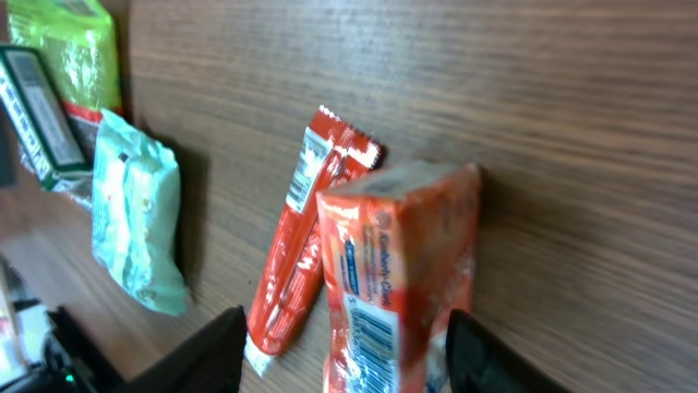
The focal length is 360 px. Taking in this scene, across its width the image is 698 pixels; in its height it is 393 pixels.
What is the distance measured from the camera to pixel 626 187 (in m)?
0.09

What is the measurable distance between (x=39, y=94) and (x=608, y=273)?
0.32 m

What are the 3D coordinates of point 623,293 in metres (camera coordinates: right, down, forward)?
(0.077, 0.027, 0.097)

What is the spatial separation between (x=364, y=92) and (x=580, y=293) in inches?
3.75

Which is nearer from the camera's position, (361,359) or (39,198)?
(361,359)

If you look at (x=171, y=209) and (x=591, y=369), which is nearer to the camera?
(x=591, y=369)

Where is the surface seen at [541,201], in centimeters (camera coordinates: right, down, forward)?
(5.8, 0.2, 10.4)

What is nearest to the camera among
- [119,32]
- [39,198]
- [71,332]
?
[119,32]

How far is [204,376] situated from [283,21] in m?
0.13

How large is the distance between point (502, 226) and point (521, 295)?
24 millimetres

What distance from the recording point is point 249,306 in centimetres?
21.1

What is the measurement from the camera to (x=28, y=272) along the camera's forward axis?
592mm

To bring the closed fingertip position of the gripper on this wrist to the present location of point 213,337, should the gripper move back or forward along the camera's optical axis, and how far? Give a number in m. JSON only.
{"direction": "back", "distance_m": 0.021}

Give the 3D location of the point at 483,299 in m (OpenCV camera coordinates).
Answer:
(0.048, 0.036, 0.122)

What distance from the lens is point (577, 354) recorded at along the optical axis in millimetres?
108

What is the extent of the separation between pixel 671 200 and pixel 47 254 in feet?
2.11

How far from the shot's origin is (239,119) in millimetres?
176

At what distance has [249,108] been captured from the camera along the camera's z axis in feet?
0.56

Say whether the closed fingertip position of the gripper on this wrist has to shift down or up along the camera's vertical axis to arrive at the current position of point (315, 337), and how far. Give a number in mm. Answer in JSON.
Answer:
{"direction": "down", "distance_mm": 38}

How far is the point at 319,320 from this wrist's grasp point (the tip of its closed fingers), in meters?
0.09

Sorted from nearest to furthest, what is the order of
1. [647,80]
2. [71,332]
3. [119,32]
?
1. [647,80]
2. [119,32]
3. [71,332]

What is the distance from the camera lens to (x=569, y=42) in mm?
91

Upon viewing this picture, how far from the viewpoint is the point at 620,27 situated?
85 mm

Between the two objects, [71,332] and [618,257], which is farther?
[71,332]

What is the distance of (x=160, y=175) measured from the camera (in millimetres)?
194

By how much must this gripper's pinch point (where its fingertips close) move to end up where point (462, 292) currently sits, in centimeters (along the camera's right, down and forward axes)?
(3.6, -0.5, 1.3)

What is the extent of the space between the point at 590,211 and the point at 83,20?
0.28 meters
